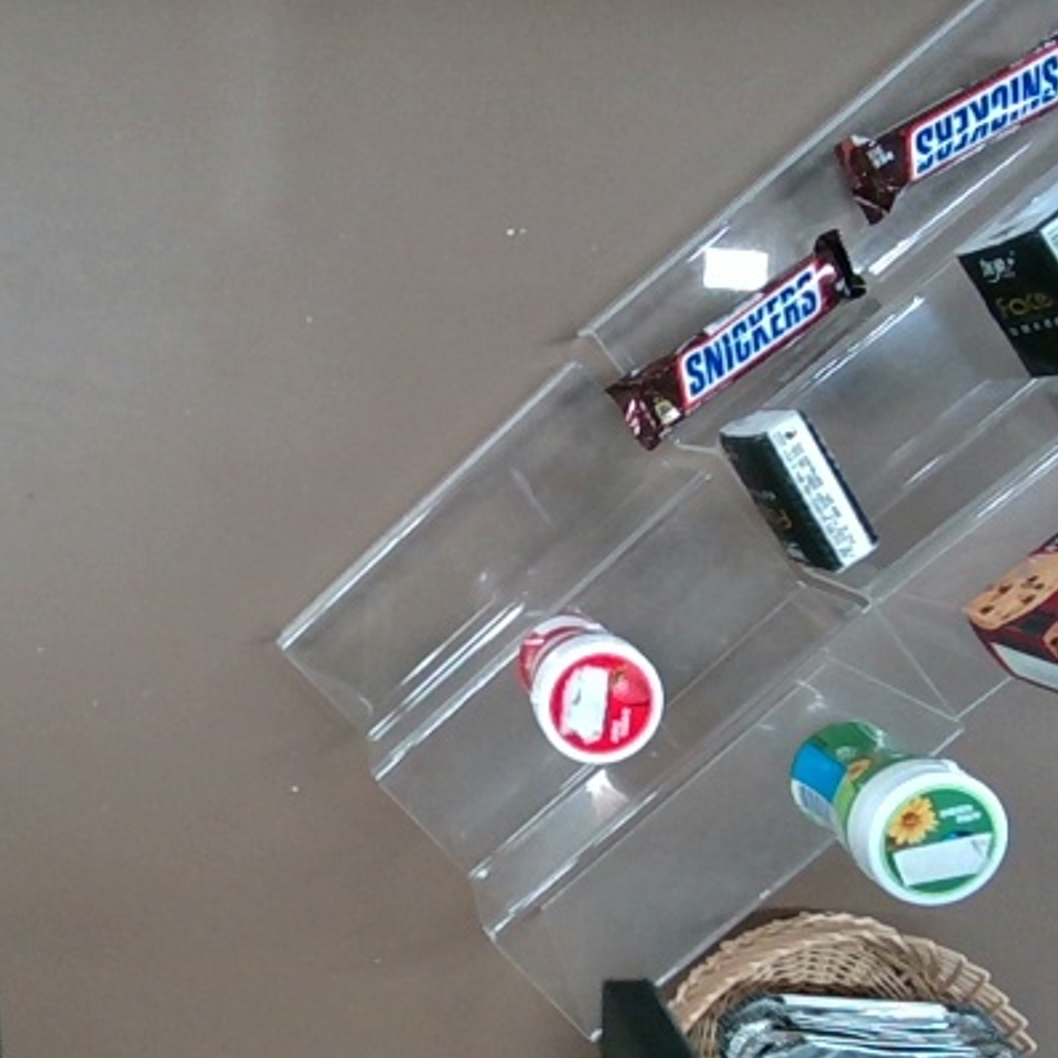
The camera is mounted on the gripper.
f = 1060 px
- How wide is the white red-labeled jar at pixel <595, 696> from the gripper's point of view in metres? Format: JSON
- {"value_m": 0.047}
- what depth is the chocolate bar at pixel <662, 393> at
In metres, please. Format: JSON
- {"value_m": 0.508}
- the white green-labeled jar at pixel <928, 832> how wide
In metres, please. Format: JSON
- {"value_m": 0.048}
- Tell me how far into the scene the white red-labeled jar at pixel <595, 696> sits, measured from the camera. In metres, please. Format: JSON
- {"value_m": 0.413}
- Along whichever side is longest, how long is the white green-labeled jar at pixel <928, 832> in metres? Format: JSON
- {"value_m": 0.084}
